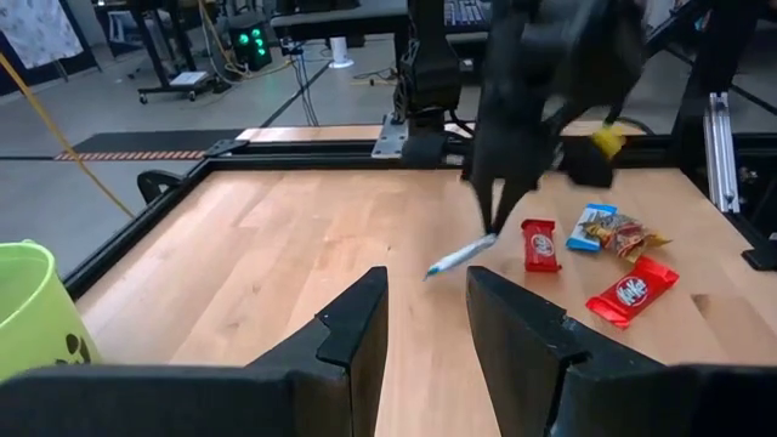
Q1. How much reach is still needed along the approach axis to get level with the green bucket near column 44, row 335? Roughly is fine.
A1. 14 cm

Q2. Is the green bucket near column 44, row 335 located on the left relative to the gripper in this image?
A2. yes

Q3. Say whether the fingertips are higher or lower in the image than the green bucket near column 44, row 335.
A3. higher

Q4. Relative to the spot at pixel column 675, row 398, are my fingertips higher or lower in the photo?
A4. higher

